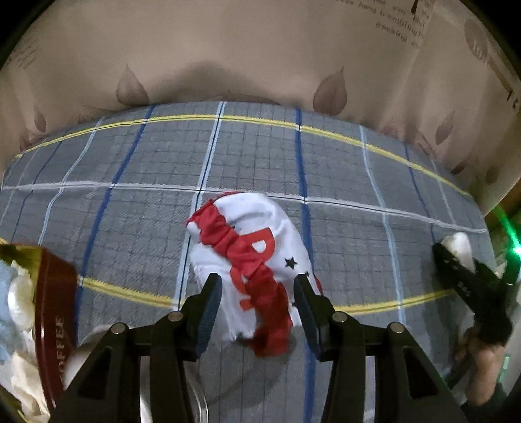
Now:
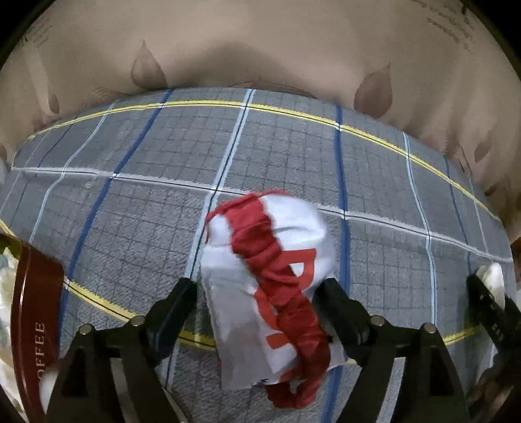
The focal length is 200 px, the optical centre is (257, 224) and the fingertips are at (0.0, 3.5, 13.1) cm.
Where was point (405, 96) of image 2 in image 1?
[359, 94]
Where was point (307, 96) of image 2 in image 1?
[270, 104]
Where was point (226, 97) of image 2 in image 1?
[202, 111]
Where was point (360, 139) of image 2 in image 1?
[318, 136]
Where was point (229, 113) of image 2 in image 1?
[205, 125]
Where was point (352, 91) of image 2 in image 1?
[310, 95]
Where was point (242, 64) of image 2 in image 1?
[213, 80]
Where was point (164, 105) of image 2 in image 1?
[148, 121]
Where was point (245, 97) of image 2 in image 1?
[218, 109]
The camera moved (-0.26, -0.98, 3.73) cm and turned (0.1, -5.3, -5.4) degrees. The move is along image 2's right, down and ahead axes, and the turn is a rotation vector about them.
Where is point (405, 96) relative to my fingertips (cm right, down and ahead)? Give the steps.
Match in image 1: (359, 94)
Lens distortion: too large to triangulate
Depth by eye ≈ 15.1 cm
Right of the camera ≈ 17.7 cm
Down from the camera ≈ -15.3 cm
From the fingertips = (right, down, depth) - fingertips = (17.7, -15.3, 15.1) - (0.0, 3.5, 13.1) = (17.7, -18.8, 2.0) cm
Is that point where the fingertips would close? no
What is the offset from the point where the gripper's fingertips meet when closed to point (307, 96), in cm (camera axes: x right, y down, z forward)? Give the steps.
Match in image 1: (270, 104)
Lens distortion: too large to triangulate
Depth by eye ≈ 18.4 cm
Right of the camera ≈ 5.6 cm
Down from the camera ≈ -14.1 cm
From the fingertips = (right, down, depth) - fingertips = (5.6, -14.1, 18.4) - (0.0, 3.5, 13.1) = (5.6, -17.6, 5.3) cm
Is that point where the fingertips would close? no
